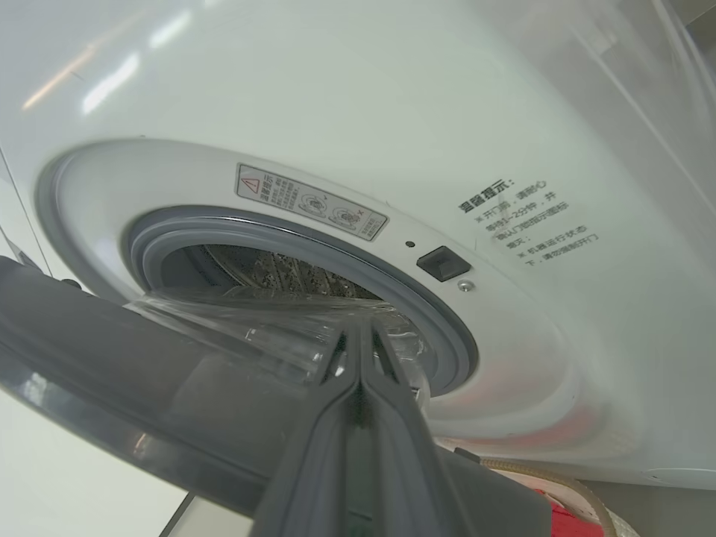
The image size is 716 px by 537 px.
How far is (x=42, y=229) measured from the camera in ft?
0.843

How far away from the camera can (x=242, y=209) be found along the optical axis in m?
0.193

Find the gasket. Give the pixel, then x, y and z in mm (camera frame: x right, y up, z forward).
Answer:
[289,230], at (-38, 21, 201)

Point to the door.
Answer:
[94, 350]

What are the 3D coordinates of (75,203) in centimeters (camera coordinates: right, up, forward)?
(-18.9, 4.4, 23.4)

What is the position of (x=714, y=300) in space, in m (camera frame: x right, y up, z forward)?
(0.131, -0.012, 0.134)

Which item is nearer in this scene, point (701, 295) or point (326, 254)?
point (701, 295)

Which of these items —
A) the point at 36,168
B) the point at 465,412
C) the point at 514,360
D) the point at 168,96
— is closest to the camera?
the point at 168,96

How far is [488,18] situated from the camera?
85mm

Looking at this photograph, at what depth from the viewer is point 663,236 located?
0.391 ft

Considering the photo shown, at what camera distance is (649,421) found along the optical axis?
0.247 meters

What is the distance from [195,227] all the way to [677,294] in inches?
9.25

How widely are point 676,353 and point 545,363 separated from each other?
7.7 centimetres

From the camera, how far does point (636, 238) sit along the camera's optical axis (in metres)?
0.122

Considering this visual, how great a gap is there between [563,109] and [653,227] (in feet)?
0.174

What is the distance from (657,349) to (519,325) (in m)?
0.061

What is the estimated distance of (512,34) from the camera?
0.295 feet

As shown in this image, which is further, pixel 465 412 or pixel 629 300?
pixel 465 412

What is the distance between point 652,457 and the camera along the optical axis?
31.7cm
